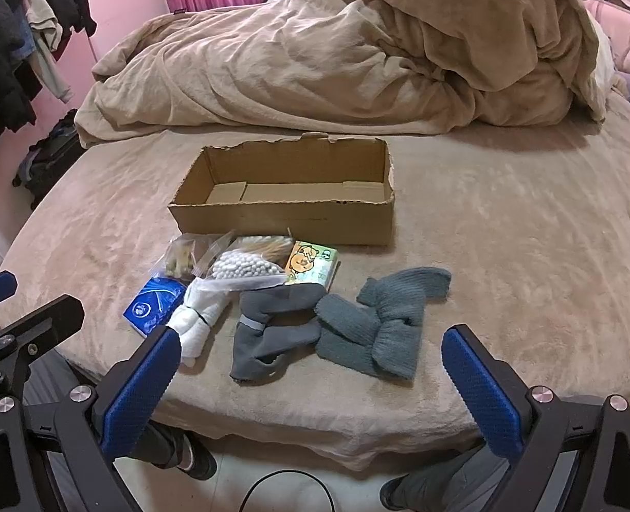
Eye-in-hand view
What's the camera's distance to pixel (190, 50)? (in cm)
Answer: 54.3 centimeters
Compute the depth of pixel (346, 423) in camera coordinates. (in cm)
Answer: 27.1 centimeters
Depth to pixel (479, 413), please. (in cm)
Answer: 8.2 centimeters
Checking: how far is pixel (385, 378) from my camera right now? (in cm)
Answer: 27.7 centimeters
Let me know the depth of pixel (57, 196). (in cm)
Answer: 54.3 centimeters
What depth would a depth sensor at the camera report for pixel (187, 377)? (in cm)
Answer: 30.0 centimeters
